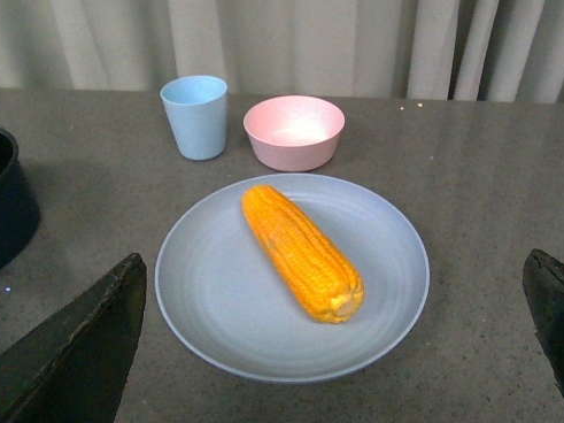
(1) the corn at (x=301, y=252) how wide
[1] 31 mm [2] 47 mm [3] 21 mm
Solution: [2] 47 mm
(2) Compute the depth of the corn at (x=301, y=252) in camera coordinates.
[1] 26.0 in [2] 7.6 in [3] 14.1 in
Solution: [3] 14.1 in
